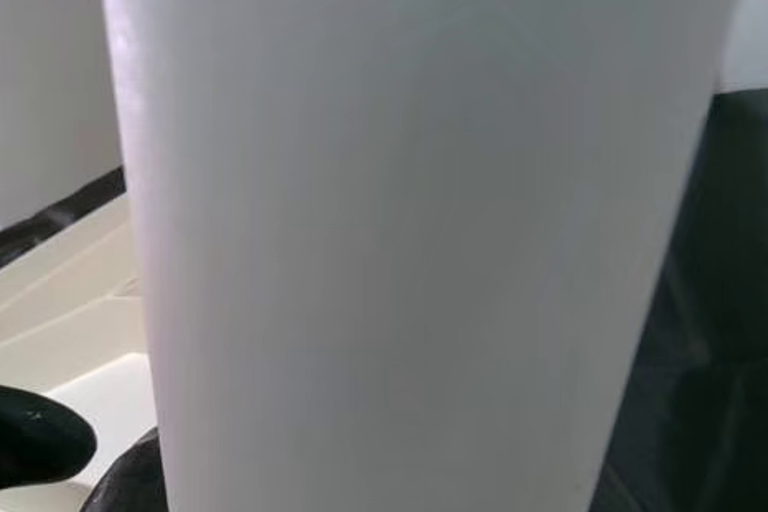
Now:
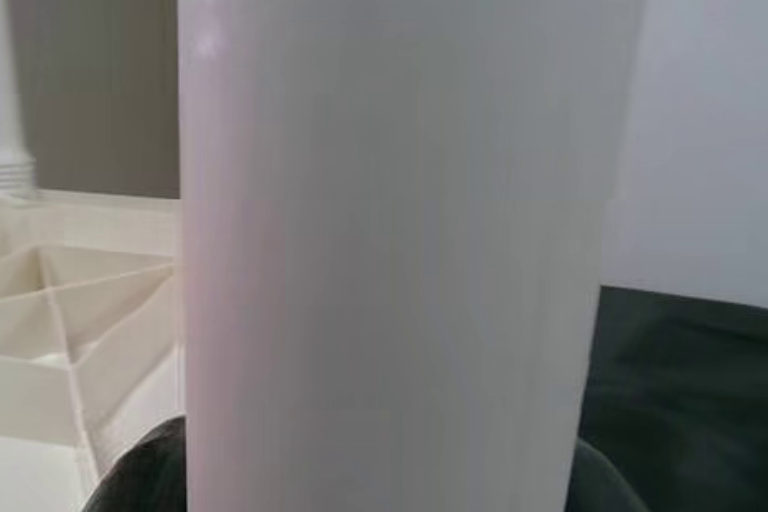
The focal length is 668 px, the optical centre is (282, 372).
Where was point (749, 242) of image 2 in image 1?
out of view
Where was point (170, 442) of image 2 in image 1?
on the gripper
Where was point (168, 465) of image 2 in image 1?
on the gripper
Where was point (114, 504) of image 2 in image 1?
on the gripper
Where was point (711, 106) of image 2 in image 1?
out of view
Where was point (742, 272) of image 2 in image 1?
out of view
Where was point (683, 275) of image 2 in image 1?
out of view
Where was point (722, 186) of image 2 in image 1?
out of view
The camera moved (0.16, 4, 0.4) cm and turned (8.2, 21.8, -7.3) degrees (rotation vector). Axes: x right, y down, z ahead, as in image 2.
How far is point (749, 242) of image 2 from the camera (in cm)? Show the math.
Same point in image 1: out of view, so can't triangulate
Estimated depth ≈ 40.3 cm
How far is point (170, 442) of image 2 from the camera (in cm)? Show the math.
Same point in image 1: it moves with the camera, so can't triangulate
Estimated depth ≈ 7.3 cm
